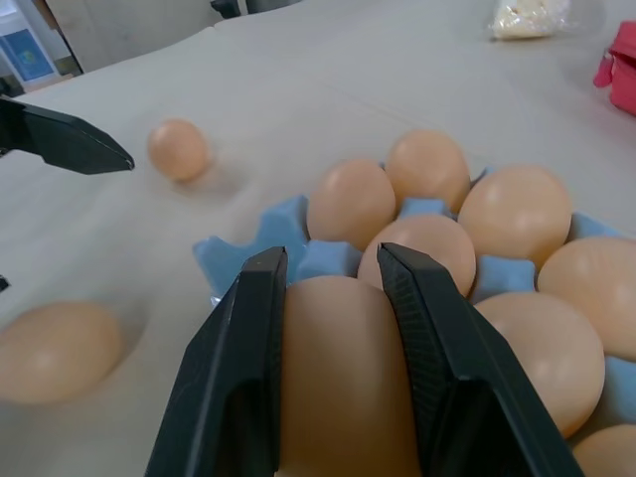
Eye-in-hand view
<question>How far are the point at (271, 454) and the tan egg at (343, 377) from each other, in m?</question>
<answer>0.017 m.</answer>
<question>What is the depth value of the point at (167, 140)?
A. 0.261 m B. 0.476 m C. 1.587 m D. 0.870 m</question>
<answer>A.</answer>
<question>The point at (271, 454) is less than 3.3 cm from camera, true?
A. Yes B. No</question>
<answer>B.</answer>
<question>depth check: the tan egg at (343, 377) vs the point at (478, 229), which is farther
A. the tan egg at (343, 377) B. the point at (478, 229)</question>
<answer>B.</answer>
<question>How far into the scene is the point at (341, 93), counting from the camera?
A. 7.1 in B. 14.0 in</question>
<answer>B.</answer>
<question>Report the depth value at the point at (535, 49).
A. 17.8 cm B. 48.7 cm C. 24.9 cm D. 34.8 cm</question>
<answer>D.</answer>
